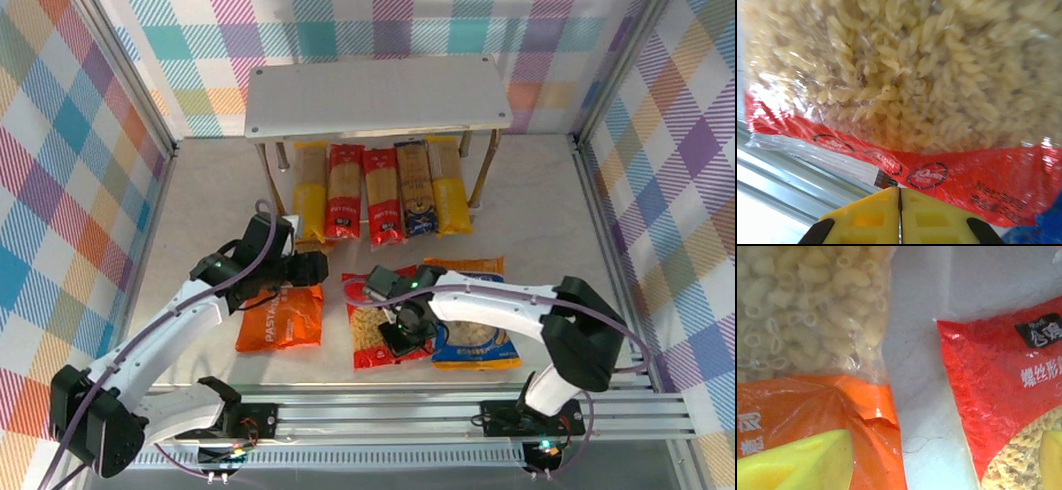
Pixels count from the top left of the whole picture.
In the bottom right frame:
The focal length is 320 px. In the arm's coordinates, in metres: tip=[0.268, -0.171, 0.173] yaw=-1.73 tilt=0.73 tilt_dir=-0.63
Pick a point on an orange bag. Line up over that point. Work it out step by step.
Orange bag: pixel (788, 327)
Where the gripper would land: (875, 414)
Offset right in the image: about -0.053 m
Offset up in the image: about 0.051 m
Image right, in the arm's axes = (cos(yaw), sin(yaw)) = (cos(-1.73), sin(-1.73)) = (-0.159, -0.987)
Image up, in the arm's axes = (-sin(yaw), cos(yaw)) = (0.987, -0.159)
Move = offset right * image right + offset up * image up = -0.053 * (-0.159, -0.987) + 0.051 * (0.987, -0.159) = (0.059, 0.044) m
New position = tip + move = (0.268, -0.171) + (0.059, 0.044) = (0.327, -0.127) m
Length of the move = sqrt(0.059^2 + 0.044^2) = 0.074 m
Lined up to begin with (within 0.02 m)? 0.074 >= 0.02, so no
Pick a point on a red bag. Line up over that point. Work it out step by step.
Red bag: pixel (1029, 367)
Where the gripper would land: (875, 414)
Offset right in the image: about 0.110 m
Offset up in the image: about 0.031 m
Image right, in the arm's axes = (cos(yaw), sin(yaw)) = (cos(-1.73), sin(-1.73)) = (-0.159, -0.987)
Image up, in the arm's axes = (-sin(yaw), cos(yaw)) = (0.987, -0.159)
Move = offset right * image right + offset up * image up = 0.110 * (-0.159, -0.987) + 0.031 * (0.987, -0.159) = (0.013, -0.113) m
New position = tip + move = (0.268, -0.171) + (0.013, -0.113) = (0.281, -0.284) m
Length of the move = sqrt(0.013^2 + (-0.113)^2) = 0.114 m
Lined up to begin with (within 0.02 m)? 0.114 >= 0.02, so no
